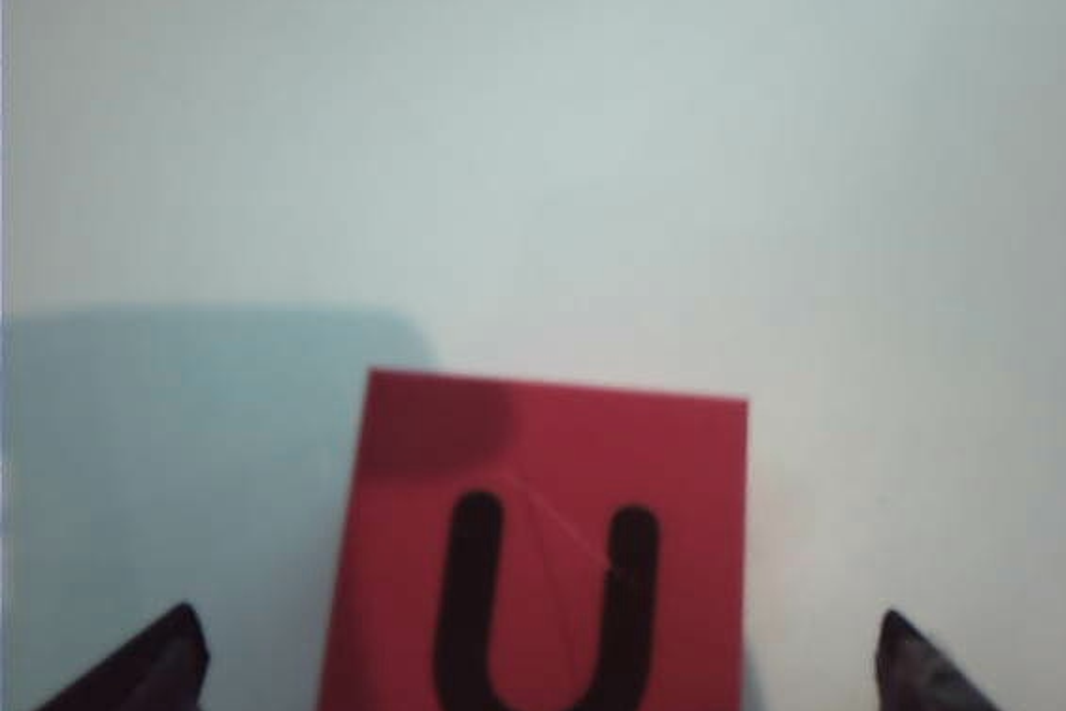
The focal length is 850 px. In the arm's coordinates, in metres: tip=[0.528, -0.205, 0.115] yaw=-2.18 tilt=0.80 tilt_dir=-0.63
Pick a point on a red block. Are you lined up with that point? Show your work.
Red block: at (538, 568)
Going straight down, the gripper lands at: (540, 634)
Gap right in the picture ~ -0.001 m
Gap up in the picture ~ 0.007 m
Picture right, in the arm's axes = (cos(yaw), sin(yaw)) = (cos(-2.18), sin(-2.18)) = (-0.572, -0.820)
Picture up, in the arm's axes = (-sin(yaw), cos(yaw)) = (0.820, -0.572)
Move = gap right * picture right + gap up * picture up = -0.001 * (-0.572, -0.820) + 0.007 * (0.820, -0.572) = (0.006, -0.003) m
New position = tip + move = (0.528, -0.205) + (0.006, -0.003) = (0.534, -0.208) m
Length of the move = sqrt(0.006**2 + (-0.003)**2) = 0.007 m
Lined up (within 0.02 m)? 0.007 < 0.02, so yes
